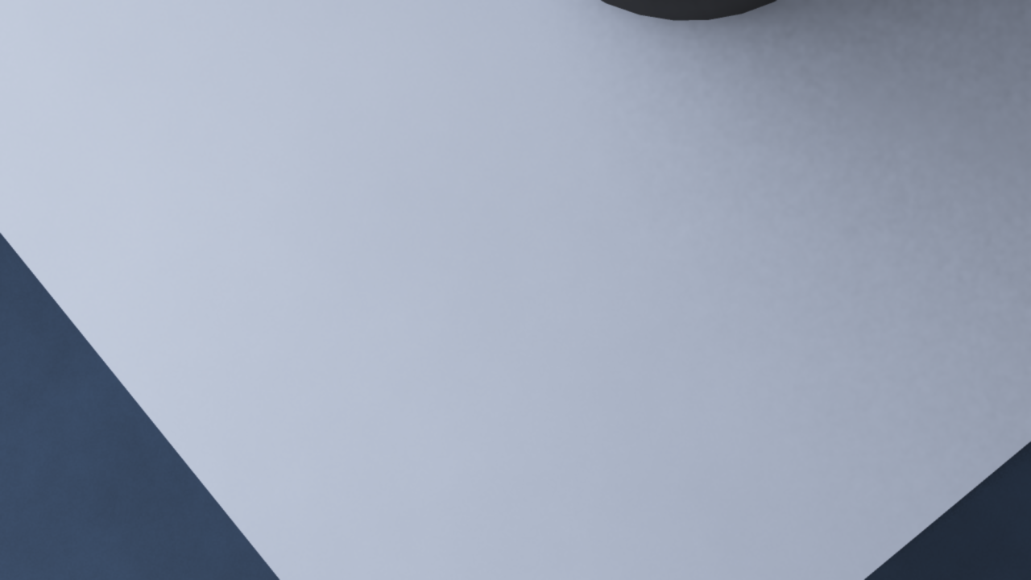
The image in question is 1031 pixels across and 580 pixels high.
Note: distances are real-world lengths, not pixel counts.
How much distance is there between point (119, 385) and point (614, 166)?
12.42 inches

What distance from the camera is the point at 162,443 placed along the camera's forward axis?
97.2cm

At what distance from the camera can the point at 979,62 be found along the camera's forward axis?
27.64 inches

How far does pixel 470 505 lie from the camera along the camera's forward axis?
690 mm

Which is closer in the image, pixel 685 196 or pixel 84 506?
pixel 685 196

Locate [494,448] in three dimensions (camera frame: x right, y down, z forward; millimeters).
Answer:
(-5, 34, 692)

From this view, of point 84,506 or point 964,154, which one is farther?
point 84,506

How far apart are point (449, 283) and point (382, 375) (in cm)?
2.5

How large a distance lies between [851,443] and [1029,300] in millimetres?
50

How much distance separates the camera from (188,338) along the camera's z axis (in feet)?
2.280

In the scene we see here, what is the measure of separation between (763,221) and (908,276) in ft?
0.111

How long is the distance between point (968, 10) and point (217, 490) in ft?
0.645

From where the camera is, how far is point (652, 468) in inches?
27.21

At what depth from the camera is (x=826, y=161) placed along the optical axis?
69.9 cm

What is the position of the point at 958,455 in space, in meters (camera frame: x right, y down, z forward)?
(0.096, 0.036, 0.691)

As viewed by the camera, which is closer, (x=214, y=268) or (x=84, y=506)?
(x=214, y=268)

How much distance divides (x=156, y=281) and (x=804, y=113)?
147 millimetres

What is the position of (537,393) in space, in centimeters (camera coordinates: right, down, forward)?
(0.5, 2.3, 69.3)

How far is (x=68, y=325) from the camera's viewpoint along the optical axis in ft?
3.205

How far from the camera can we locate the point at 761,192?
0.699 metres

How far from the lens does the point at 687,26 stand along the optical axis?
0.703 m
